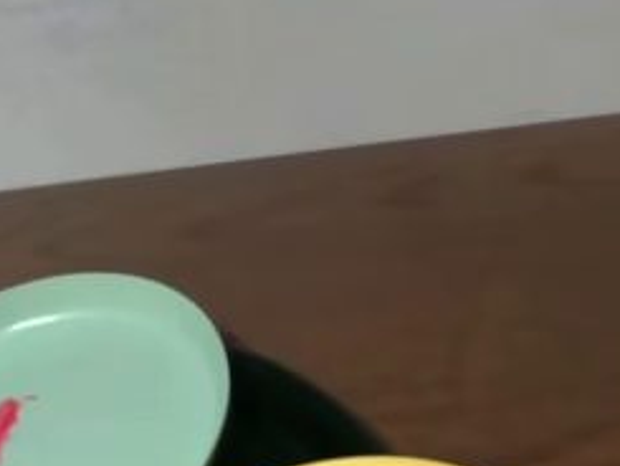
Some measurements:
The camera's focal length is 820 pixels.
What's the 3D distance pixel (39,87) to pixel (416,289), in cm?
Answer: 31.2cm
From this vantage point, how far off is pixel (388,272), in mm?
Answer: 471mm
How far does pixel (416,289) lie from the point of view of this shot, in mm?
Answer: 449mm
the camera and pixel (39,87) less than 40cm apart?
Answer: nope
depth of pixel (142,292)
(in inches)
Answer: 15.6in
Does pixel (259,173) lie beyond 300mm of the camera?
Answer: yep
